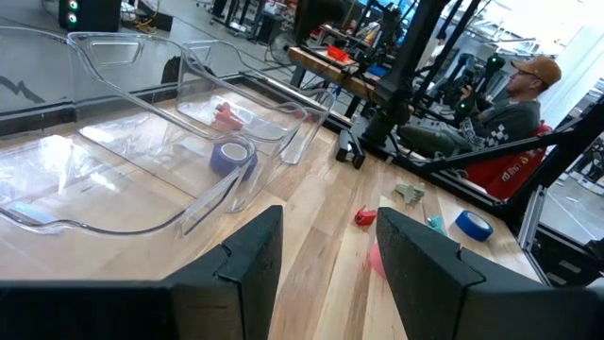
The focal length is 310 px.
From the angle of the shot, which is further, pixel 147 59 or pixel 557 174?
pixel 557 174

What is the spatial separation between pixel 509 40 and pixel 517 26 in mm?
153

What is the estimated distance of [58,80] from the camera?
2.087 meters

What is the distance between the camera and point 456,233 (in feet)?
1.840

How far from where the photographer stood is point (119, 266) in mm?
247

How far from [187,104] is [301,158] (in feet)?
0.748

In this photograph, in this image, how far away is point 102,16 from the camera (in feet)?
9.917

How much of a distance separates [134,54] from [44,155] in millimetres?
182

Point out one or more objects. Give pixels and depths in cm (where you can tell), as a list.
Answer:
- purple tape roll (231,155): 41.4 cm
- seated person (511,104)

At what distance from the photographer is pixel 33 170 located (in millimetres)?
291

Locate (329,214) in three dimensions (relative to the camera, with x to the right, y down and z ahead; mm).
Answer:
(37, 60, 439)

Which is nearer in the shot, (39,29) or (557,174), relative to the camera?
(557,174)

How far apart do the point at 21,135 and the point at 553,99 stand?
4.359 metres

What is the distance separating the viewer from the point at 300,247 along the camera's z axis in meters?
0.355

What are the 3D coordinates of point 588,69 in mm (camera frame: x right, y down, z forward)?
(2943, -1069, 3132)

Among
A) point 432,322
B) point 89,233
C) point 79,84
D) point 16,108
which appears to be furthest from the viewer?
point 79,84

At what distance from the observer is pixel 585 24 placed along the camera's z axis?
10.850 feet

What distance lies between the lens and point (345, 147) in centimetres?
62.2
